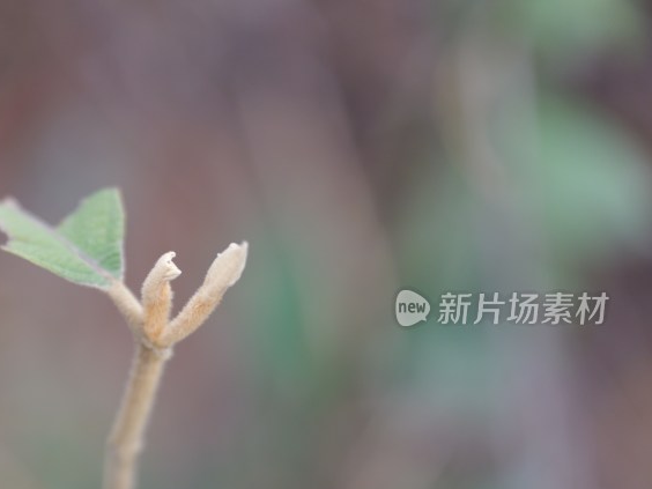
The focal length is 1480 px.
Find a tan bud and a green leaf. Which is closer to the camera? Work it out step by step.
Tan bud: pixel (207, 294), depth ≈ 17.1 cm
Green leaf: pixel (68, 239), depth ≈ 19.5 cm
Compare the depths: 17.1 < 19.5
Answer: tan bud
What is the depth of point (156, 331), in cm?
18.2
